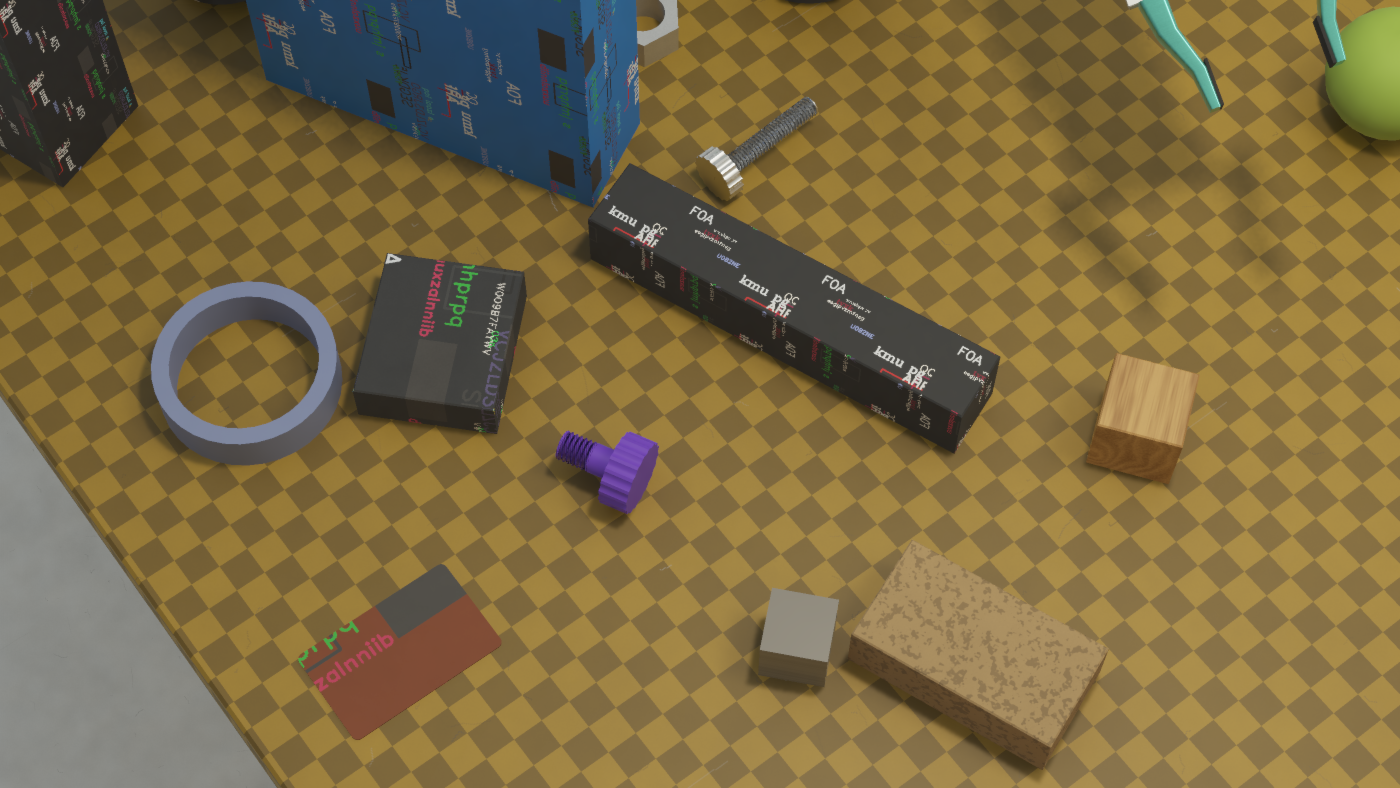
**Question:** Tell me how far it is between the block at pixel (1143, 418) and the card at pixel (399, 651).
a) 78 cm
b) 38 cm
**Answer:** b) 38 cm

**Question:** What's the length of the vector from the spot at pixel (1104, 542) to the box at pixel (793, 307)?
a) 10 cm
b) 20 cm
**Answer:** b) 20 cm

**Question:** distance the spot at pixel (684, 263) and the spot at pixel (466, 325)
a) 25 cm
b) 8 cm
c) 12 cm
d) 17 cm
**Answer:** c) 12 cm

**Question:** Give me the depth of the box at pixel (793, 307).
a) 196 cm
b) 129 cm
**Answer:** b) 129 cm

**Question:** camera to the block at pixel (1143, 418) distance pls
a) 207 cm
b) 126 cm
**Answer:** b) 126 cm

**Question:** Where along the depth axis is the spot at pixel (113, 576), counting from the camera?
a) 347 cm
b) 194 cm
**Answer:** b) 194 cm

**Question:** does the card at pixel (399, 651) exceed 300 cm in distance from the camera
a) No
b) Yes
**Answer:** a) No

